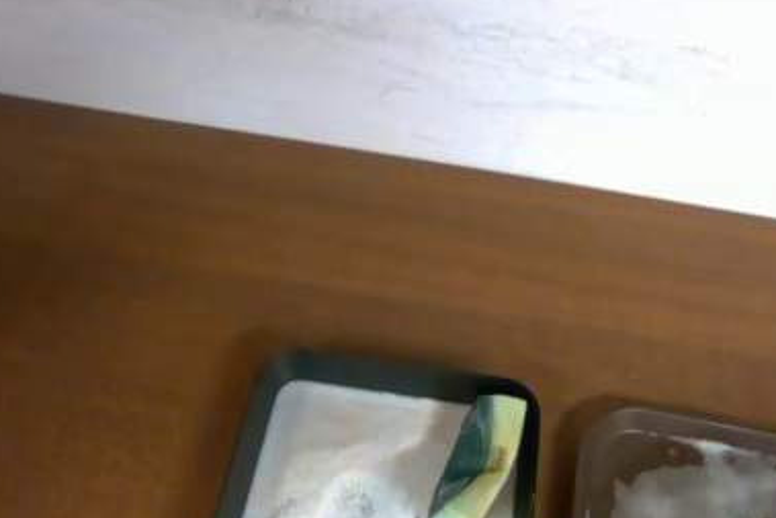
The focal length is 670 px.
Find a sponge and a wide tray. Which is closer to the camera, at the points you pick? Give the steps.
Sponge: pixel (482, 457), depth: about 40.9 cm
Wide tray: pixel (306, 365), depth: about 46.4 cm
Depths: 40.9 < 46.4
Closer to the camera: sponge
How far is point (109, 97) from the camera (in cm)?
57.8
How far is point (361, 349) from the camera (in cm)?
49.1
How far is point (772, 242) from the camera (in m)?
0.580
